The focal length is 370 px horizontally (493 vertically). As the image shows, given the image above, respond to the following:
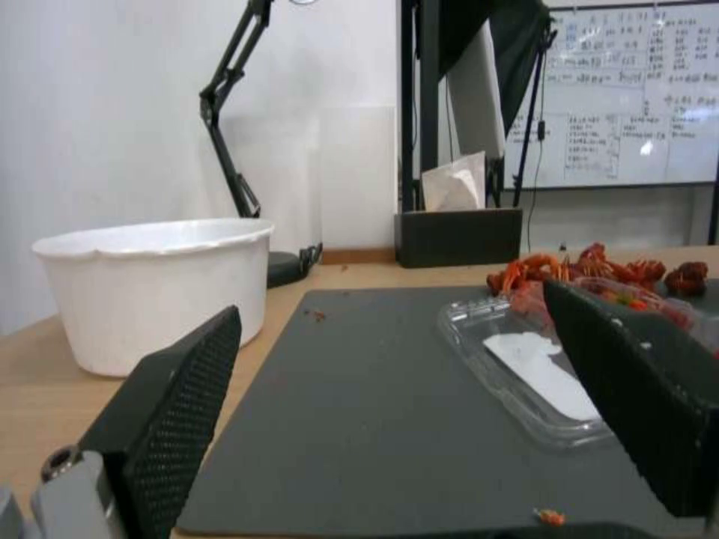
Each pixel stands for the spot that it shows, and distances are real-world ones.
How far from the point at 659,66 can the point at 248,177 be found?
9.211 ft

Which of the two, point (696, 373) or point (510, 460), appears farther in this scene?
point (510, 460)

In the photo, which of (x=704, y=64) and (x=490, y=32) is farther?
(x=704, y=64)

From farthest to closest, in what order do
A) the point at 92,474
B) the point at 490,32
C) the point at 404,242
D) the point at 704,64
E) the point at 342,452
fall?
1. the point at 704,64
2. the point at 490,32
3. the point at 404,242
4. the point at 342,452
5. the point at 92,474

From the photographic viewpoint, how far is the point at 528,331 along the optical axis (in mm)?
359

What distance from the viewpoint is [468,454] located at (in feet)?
0.707

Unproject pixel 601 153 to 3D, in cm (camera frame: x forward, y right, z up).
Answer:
(242.6, 164.7, 60.6)

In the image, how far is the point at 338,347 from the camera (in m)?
0.365

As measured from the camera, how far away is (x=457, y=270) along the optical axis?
2.140ft

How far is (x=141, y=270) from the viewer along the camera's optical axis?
0.298m

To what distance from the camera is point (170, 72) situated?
2.477 ft

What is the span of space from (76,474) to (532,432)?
0.764 feet

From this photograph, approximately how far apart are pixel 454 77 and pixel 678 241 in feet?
7.905

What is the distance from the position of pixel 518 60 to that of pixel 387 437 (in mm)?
1356

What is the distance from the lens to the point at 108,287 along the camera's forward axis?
29.9 cm

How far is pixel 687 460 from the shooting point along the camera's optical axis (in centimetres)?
6.9

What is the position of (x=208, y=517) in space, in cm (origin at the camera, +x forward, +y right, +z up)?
(18.3, -7.5, -9.3)

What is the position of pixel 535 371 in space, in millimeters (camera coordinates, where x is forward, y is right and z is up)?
(293, 144, -60)

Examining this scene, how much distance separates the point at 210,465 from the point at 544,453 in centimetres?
19.9

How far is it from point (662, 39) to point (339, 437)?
3092mm

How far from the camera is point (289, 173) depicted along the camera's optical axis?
78.4 cm

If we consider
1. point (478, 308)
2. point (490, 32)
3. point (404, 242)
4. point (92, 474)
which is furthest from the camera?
point (490, 32)
